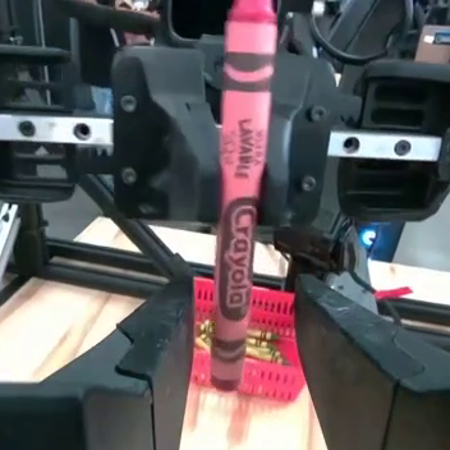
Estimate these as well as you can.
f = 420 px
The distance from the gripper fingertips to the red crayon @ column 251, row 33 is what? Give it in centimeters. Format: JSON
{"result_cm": 6.5}
